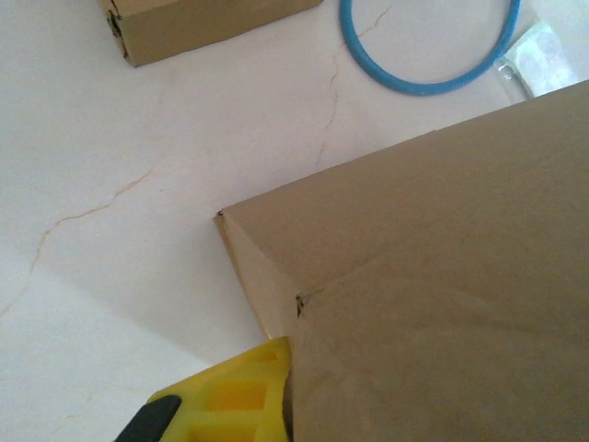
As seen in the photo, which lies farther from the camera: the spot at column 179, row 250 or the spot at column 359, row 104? the spot at column 359, row 104
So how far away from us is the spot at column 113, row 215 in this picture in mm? about 228 millimetres
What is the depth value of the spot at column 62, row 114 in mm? about 222 millimetres
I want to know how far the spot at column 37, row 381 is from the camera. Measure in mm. about 212 millimetres
